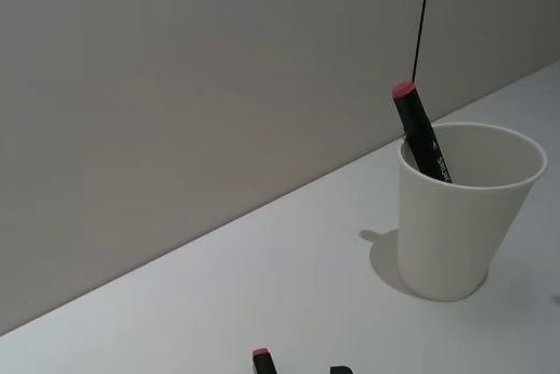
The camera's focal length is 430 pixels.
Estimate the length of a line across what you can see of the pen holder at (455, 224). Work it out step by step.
Actual span ≈ 12.4 cm
Edges: (471, 293), (473, 124)
Span in pixels = √((473 − 471)² + (293 − 124)²) = 169 px
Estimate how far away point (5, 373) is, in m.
0.318
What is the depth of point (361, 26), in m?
0.407
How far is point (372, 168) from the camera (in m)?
0.487
